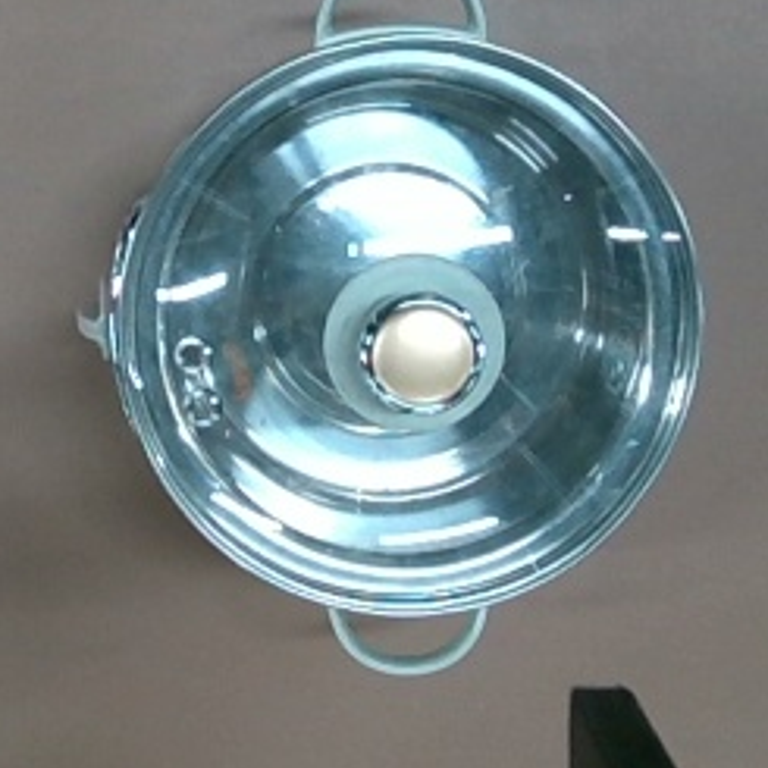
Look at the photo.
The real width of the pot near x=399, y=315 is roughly 23.9 cm.
